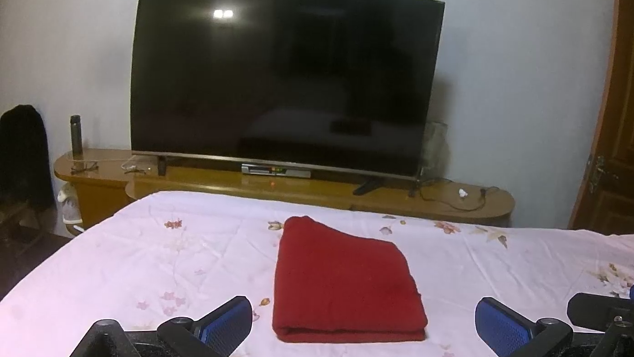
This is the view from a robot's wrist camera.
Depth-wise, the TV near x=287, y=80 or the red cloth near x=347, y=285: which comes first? the red cloth
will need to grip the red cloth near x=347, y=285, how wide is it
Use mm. 216 mm
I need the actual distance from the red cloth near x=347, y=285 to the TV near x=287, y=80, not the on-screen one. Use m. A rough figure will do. 0.88 m
